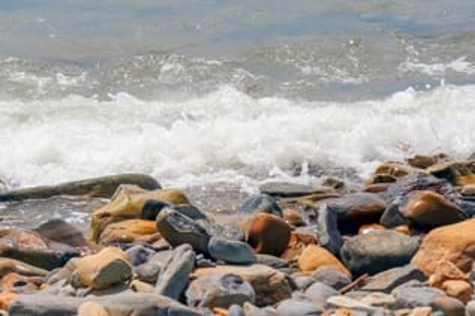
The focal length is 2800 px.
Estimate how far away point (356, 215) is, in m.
15.367
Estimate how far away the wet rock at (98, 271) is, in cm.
1214.1
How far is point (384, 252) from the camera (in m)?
13.305
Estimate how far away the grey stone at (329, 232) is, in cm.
1426.6
